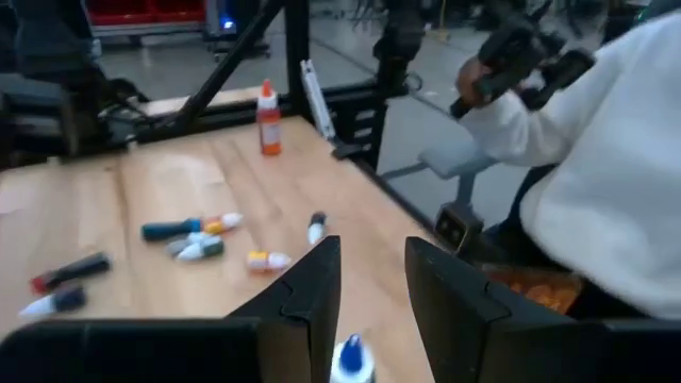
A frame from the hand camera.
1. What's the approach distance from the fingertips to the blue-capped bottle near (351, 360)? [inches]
roughly 2.3 inches
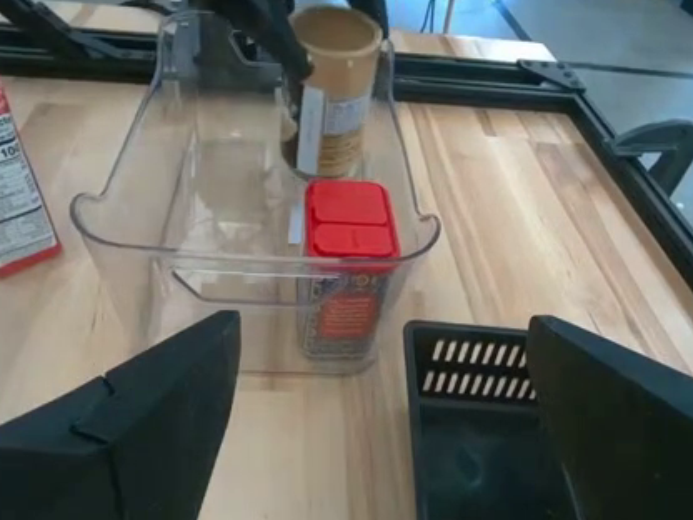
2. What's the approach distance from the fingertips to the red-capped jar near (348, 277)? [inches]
roughly 5.1 inches
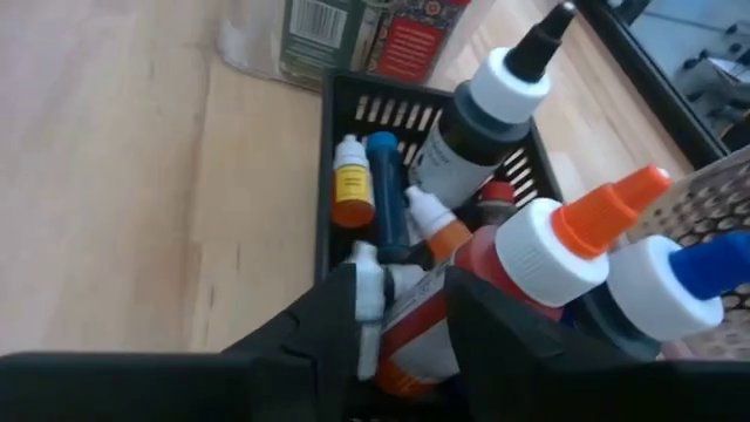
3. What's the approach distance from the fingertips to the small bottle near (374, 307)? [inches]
roughly 0.6 inches
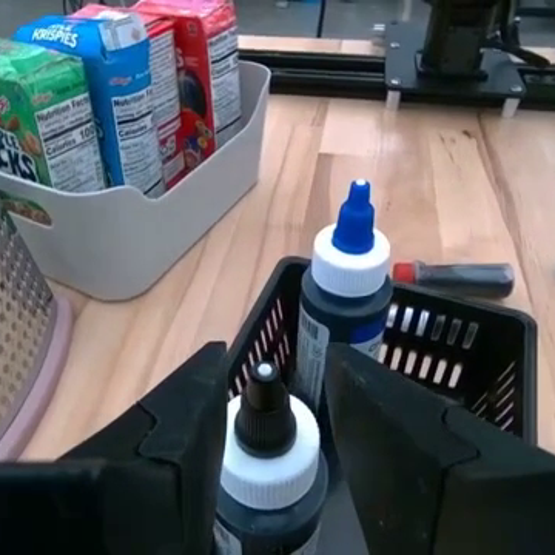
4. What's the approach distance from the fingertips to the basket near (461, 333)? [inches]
roughly 4.2 inches
